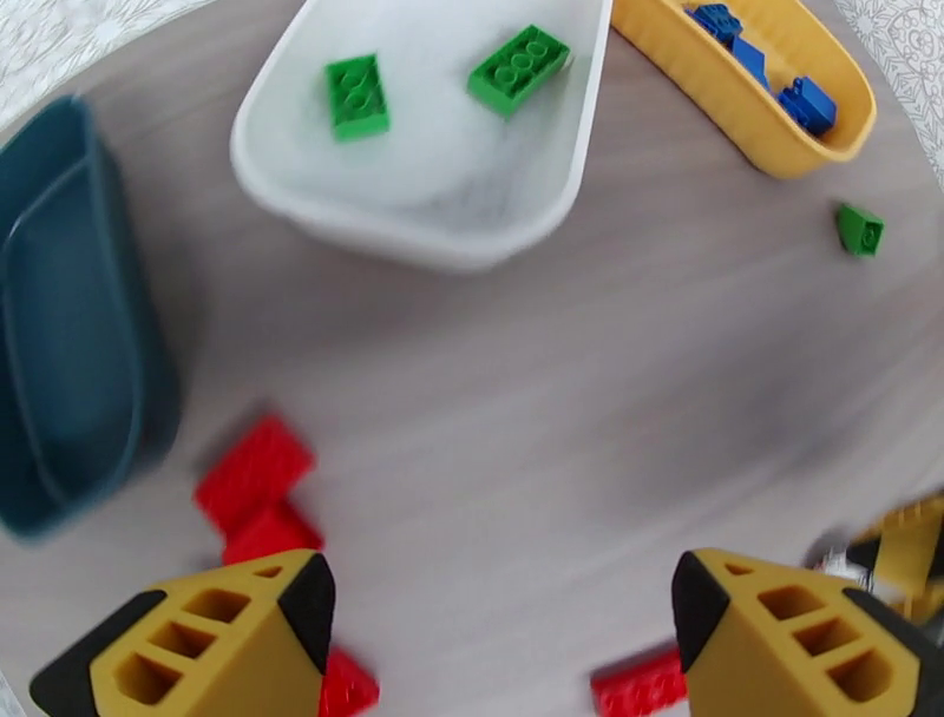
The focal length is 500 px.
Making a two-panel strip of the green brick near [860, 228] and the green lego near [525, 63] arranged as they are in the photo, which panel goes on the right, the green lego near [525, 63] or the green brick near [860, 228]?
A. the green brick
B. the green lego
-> A. the green brick
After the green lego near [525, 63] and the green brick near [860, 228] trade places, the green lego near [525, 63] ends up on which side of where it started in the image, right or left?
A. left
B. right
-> B. right
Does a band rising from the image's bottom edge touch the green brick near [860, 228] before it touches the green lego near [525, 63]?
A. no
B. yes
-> B. yes
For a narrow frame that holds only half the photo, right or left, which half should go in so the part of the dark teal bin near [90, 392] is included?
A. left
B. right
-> A. left
